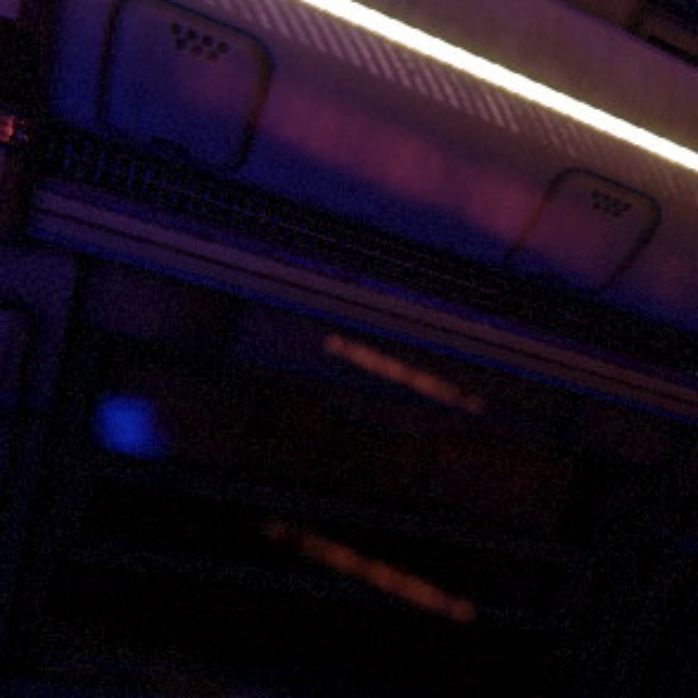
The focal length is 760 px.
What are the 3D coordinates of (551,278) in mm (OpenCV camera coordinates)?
(1040, -335, 3900)

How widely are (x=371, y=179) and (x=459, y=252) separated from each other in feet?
2.05

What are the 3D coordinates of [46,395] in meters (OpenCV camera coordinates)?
(-1.51, 0.26, 3.90)

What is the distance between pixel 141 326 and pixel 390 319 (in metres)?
1.32

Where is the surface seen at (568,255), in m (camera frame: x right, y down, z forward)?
(1.08, -0.44, 3.75)

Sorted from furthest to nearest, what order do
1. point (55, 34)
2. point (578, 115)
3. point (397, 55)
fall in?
point (578, 115) > point (397, 55) > point (55, 34)

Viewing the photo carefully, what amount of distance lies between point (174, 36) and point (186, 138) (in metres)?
0.40

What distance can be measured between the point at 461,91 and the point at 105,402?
2.57m

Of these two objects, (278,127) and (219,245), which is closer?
(278,127)

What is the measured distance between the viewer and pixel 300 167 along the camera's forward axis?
3.43m

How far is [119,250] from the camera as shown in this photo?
3.47 metres

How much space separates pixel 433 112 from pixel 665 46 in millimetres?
2133

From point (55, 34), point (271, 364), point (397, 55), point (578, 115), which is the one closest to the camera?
point (55, 34)

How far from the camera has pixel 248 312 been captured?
440 cm

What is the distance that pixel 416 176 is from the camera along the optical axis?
3.46 m

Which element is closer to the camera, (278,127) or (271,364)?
(278,127)

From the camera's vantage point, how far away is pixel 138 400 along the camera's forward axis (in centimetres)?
448

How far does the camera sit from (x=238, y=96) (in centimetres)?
322

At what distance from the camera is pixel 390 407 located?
471 centimetres

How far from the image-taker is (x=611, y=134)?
356 centimetres

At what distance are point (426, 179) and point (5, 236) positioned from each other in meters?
1.74

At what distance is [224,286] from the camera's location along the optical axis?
3611mm

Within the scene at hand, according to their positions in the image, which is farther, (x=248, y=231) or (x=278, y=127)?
(x=248, y=231)
